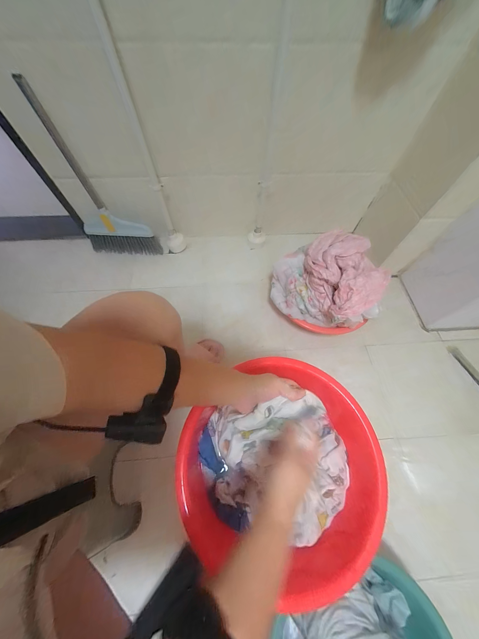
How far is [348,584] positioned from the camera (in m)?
0.302

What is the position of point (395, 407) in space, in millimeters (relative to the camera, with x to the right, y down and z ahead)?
(522, 296, 714)

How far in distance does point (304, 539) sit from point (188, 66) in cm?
100.6

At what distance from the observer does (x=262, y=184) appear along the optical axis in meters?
0.803

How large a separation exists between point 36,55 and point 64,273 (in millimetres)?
749

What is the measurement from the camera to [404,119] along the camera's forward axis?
69.6cm

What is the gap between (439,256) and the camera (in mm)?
712

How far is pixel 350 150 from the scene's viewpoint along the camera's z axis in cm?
76.9

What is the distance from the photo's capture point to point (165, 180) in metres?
0.755

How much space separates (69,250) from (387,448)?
1431mm

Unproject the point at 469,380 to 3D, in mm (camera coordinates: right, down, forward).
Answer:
(813, 215, 755)

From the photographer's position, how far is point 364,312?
0.620 m

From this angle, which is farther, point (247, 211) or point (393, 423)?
point (247, 211)

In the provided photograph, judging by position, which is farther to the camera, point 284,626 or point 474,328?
point 474,328

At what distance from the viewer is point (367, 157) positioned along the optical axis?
793 mm

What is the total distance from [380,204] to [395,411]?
2.828ft

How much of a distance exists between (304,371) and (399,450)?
52.0cm

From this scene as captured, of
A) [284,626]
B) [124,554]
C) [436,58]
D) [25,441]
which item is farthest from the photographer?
[436,58]

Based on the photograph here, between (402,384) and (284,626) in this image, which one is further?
(402,384)

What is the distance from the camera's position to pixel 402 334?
81.7 centimetres

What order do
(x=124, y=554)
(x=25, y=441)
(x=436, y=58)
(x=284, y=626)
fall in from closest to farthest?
(x=25, y=441) → (x=284, y=626) → (x=124, y=554) → (x=436, y=58)

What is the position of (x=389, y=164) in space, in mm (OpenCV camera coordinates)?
(571, -590, 814)

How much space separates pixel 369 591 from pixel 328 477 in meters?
0.355
